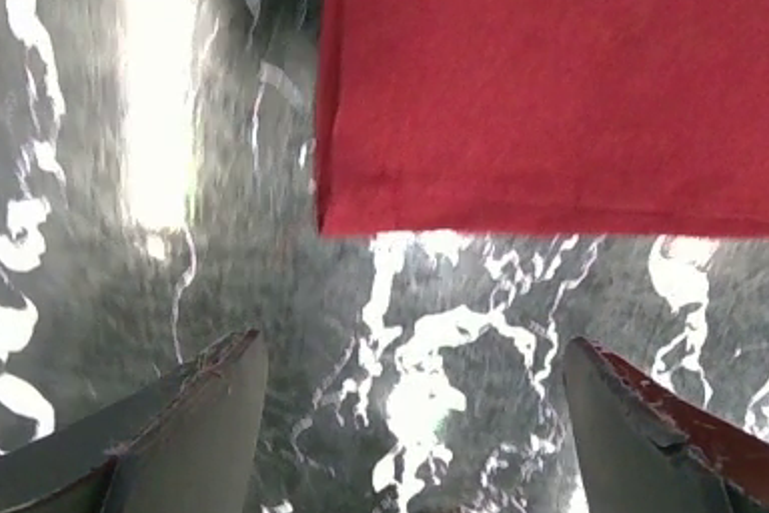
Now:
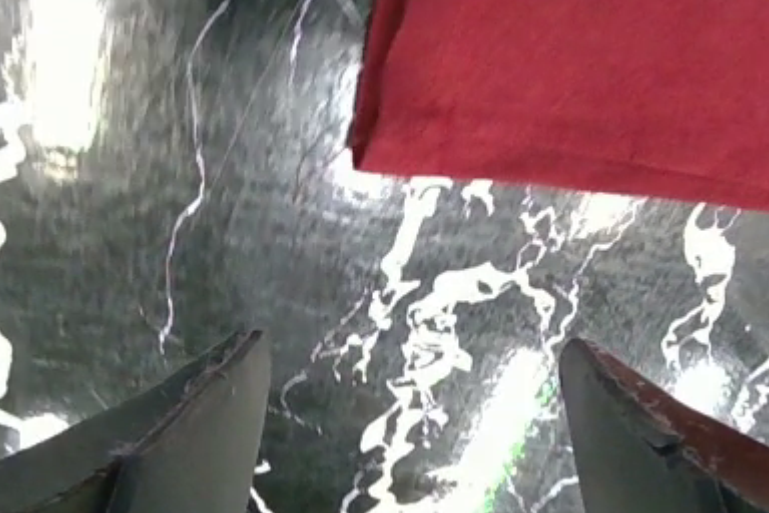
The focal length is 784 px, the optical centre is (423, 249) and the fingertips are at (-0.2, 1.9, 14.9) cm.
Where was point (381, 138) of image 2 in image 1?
[337, 204]
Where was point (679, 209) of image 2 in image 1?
[640, 244]
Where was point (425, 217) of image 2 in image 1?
[396, 270]
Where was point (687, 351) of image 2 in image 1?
[679, 378]
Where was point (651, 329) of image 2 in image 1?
[638, 359]
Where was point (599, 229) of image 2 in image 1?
[564, 268]
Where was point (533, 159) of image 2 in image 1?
[484, 210]
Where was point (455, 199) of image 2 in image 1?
[420, 252]
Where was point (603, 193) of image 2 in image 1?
[558, 235]
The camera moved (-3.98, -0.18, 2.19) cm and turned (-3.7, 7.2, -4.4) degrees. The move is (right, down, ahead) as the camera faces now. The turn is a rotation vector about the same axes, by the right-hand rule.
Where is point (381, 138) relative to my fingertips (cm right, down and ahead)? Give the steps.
Same point in image 1: (337, 204)
Lens distortion: small
Without the rotation = (337, 204) rotated by (3.7, -7.2, 4.4) degrees = (240, 141)
Shift in x = 240 - 381 = -141 px
Pixels from centre = 240 - 423 = -183 px
Depth = (focal length · move right - pixels from centre · move ahead) / shift = (784 · (-3.98) - (-183) · 2.19) / (-141) = (-3120.32 - (-400.77)) / (-141) = -2719.55 / (-141) = 19.3 cm
Right of the camera = (x - centre x) · depth / focal length = (381 - 423) · 19.3 / 784 = -1.0 cm
Down from the camera = (y - centre y) · depth / focal length = (138 - 249) · 19.3 / 784 = -2.7 cm
Offset = (right, down, depth) - fingertips = (-1.0, -2.7, 19.3) - (-0.2, 1.9, 14.9) = (-0.8, -4.6, 4.4) cm
Between the fingers? no
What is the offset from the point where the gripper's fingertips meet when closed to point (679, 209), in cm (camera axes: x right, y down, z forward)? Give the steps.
Same point in image 1: (640, 244)
Lens distortion: small
Without the rotation = (640, 244) rotated by (3.7, -7.2, 4.4) degrees = (539, 207)
Shift in x = 539 - 679 = -140 px
Pixels from centre = 539 - 423 = 116 px
Depth = (focal length · move right - pixels from centre · move ahead) / shift = (784 · (-3.98) - 116 · 2.19) / (-140) = (-3120.32 - 254.04) / (-140) = -3374.36 / (-140) = 24.1 cm
Right of the camera = (x - centre x) · depth / focal length = (679 - 423) · 24.1 / 784 = 7.9 cm
Down from the camera = (y - centre y) · depth / focal length = (209 - 249) · 24.1 / 784 = -1.2 cm
Offset = (right, down, depth) - fingertips = (7.9, -1.2, 24.1) - (-0.2, 1.9, 14.9) = (8.1, -3.1, 9.2) cm
Between the fingers? no
